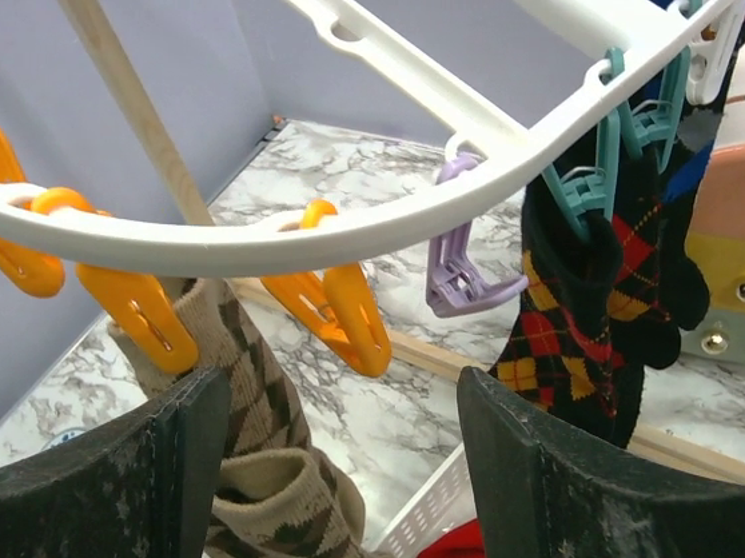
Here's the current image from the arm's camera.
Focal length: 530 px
Question: If someone said the orange clip at column 337, row 306 is farther from the camera than the teal clip at column 652, row 123, would they be right or wrong?
Answer: wrong

Question: Which direction, right or left in the image, do you nudge the dark argyle sock at column 553, row 362 to move it farther from the orange clip at column 337, row 306?
Answer: right

Question: If the gripper closed right now aiming at the dark argyle sock at column 553, row 362, on which side of the dark argyle sock at column 553, row 362, from the camera's view, would the gripper close, left or right?
Answer: left

Question: Which of the teal clip at column 652, row 123 or the dark argyle sock at column 553, row 362 could the wrist camera touch with a shorter straight move?
Answer: the teal clip

Question: To help a person at the camera spot the teal clip at column 652, row 123, should I tell them it's right or left of the orange clip at column 337, row 306?
Answer: right

Question: In normalised coordinates running from -1 at the right edge to +1 at the left edge, is the teal clip at column 652, row 123's horizontal coordinate negative or positive?
Answer: negative

